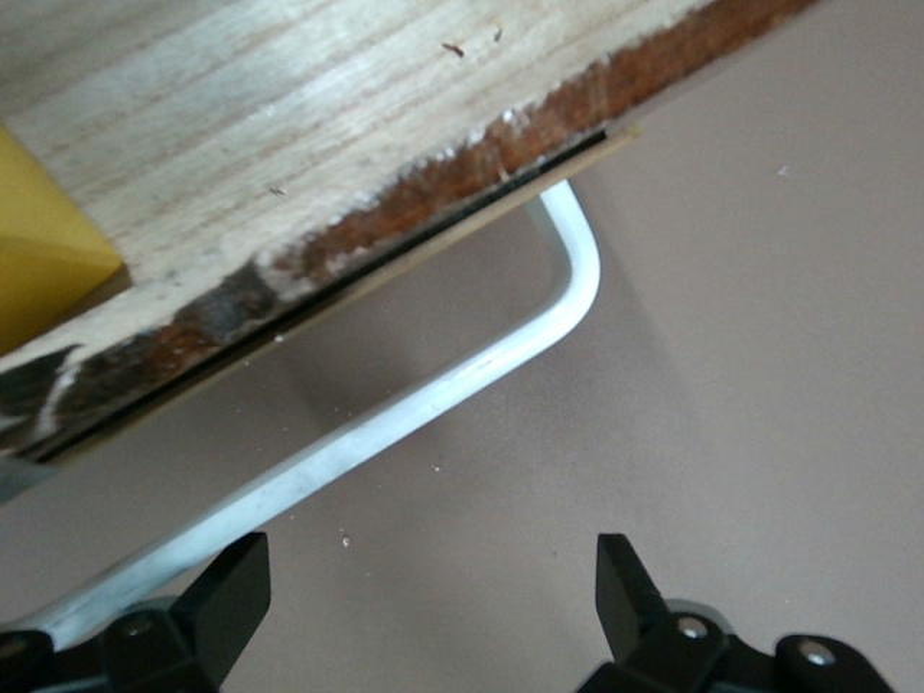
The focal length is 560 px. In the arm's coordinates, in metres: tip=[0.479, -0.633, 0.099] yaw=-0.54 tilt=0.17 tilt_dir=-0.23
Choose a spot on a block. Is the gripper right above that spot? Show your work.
Block: pixel (44, 253)
Going straight down, the gripper lands at: (410, 475)
Offset right in the image ~ -0.081 m
Offset up in the image ~ 0.085 m
Image right, in the arm's axes = (cos(yaw), sin(yaw)) = (cos(-0.54), sin(-0.54)) = (0.858, -0.514)
Image up, in the arm's axes = (-sin(yaw), cos(yaw)) = (0.514, 0.858)
Move = offset right * image right + offset up * image up = -0.081 * (0.858, -0.514) + 0.085 * (0.514, 0.858) = (-0.026, 0.115) m
Goal = tip + move = (0.479, -0.633) + (-0.026, 0.115) = (0.453, -0.518) m
Length of the move = sqrt((-0.026)**2 + 0.115**2) = 0.118 m
Lined up (within 0.02 m)? 0.118 >= 0.02, so no
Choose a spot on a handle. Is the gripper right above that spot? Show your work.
Handle: pixel (477, 368)
Going straight down, the gripper lands at: (410, 475)
Offset right in the image ~ 0.009 m
Offset up in the image ~ 0.058 m
Image right, in the arm's axes = (cos(yaw), sin(yaw)) = (cos(-0.54), sin(-0.54)) = (0.858, -0.514)
Image up, in the arm's axes = (-sin(yaw), cos(yaw)) = (0.514, 0.858)
Move = offset right * image right + offset up * image up = 0.009 * (0.858, -0.514) + 0.058 * (0.514, 0.858) = (0.038, 0.045) m
Goal = tip + move = (0.479, -0.633) + (0.038, 0.045) = (0.517, -0.588) m
Length of the move = sqrt(0.038**2 + 0.045**2) = 0.059 m
Lined up (within 0.02 m)? 0.059 >= 0.02, so no
